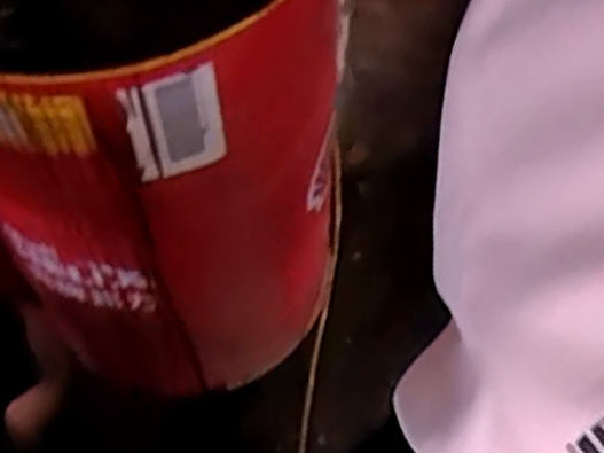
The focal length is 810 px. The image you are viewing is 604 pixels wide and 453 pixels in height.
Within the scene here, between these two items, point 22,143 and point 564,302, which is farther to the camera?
point 22,143

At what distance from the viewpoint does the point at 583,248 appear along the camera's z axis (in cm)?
22.3

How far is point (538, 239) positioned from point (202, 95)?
0.619m

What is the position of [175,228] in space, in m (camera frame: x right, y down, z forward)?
(-0.163, 0.003, 1.030)

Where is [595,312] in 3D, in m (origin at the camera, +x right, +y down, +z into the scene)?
(0.075, 0.022, 0.213)

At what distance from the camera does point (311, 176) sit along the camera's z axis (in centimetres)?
114.7

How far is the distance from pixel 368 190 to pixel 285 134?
57.1 cm

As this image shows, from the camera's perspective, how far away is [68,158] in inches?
33.71

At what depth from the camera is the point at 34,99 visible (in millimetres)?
777

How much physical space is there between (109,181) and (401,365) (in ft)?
2.471

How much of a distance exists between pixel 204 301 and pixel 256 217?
173 mm

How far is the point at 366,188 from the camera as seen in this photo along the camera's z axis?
159.7 cm

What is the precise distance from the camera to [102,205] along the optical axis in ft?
3.057

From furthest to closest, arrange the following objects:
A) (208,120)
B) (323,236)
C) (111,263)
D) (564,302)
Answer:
(323,236), (111,263), (208,120), (564,302)

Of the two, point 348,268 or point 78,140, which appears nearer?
point 78,140

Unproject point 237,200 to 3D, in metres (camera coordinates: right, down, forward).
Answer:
(-0.085, -0.035, 1.056)

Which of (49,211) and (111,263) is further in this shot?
(111,263)

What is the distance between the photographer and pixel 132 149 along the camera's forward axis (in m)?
0.861

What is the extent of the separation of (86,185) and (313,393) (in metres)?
0.710

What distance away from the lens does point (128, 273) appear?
1.069m

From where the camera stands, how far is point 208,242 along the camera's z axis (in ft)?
3.575

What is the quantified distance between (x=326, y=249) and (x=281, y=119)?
413mm

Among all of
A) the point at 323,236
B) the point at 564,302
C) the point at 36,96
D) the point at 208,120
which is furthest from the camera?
the point at 323,236
